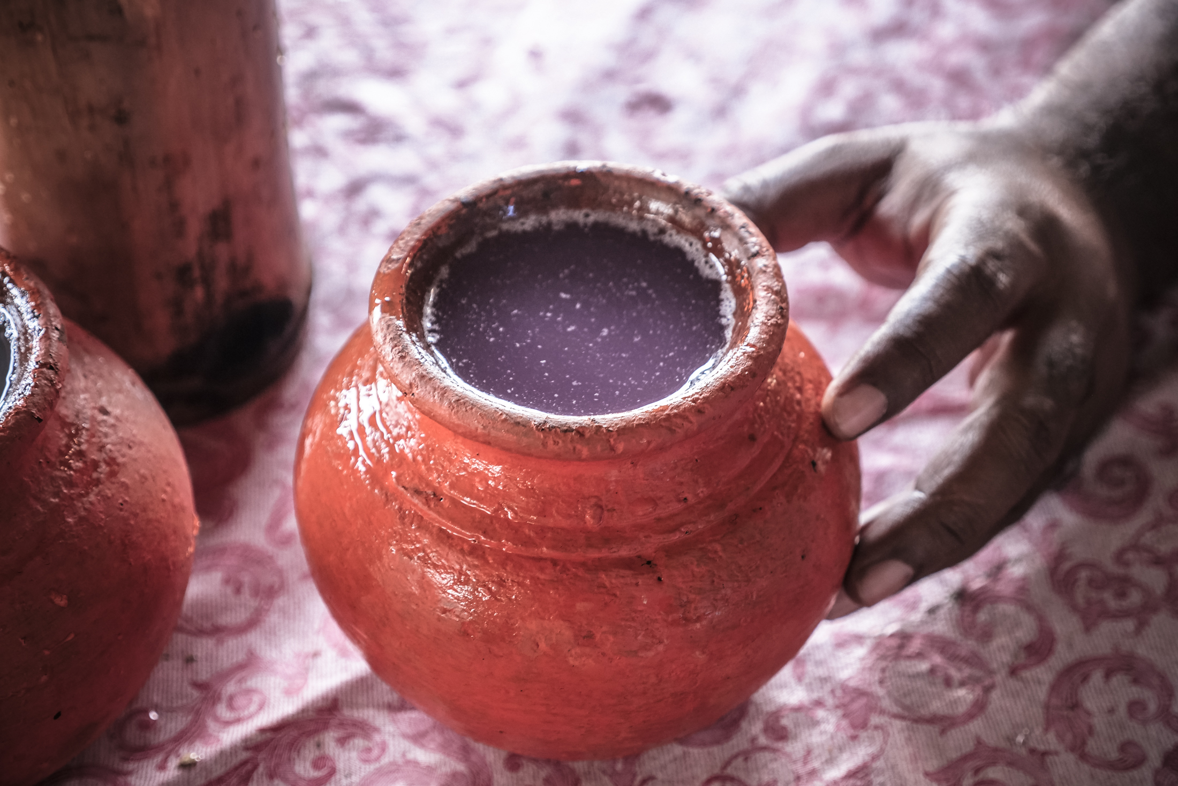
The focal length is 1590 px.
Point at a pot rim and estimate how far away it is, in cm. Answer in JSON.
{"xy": [581, 430], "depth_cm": 33.7}
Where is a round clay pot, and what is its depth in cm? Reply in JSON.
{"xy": [574, 507], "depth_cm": 35.0}
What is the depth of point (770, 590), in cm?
36.7
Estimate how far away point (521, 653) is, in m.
0.358
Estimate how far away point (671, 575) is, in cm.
35.7
